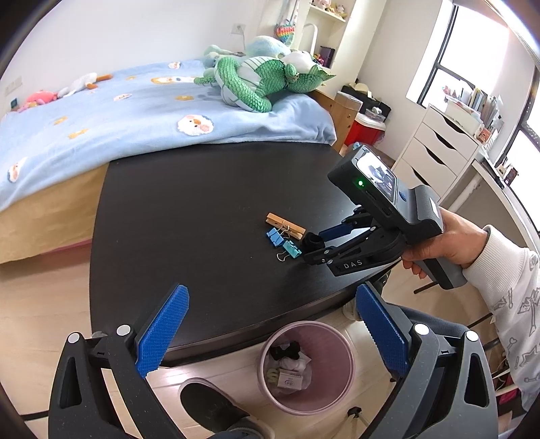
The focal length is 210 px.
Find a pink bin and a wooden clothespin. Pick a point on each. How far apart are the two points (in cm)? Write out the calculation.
Pink bin: pixel (329, 351), depth ~ 43.4 cm
Wooden clothespin: pixel (295, 230), depth ~ 30.7 cm
Gap across the image ~ 31.7 cm
Depth gap = 43.4 - 30.7 = 12.7 cm
Straight-line distance = sqrt(gap across the image**2 + depth gap**2) = sqrt(31.7**2 + 12.7**2) = 34.1 cm
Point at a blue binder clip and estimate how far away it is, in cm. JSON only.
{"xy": [276, 238], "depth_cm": 29.6}
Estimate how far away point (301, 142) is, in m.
0.542
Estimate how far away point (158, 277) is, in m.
0.223
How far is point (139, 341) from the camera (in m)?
0.059
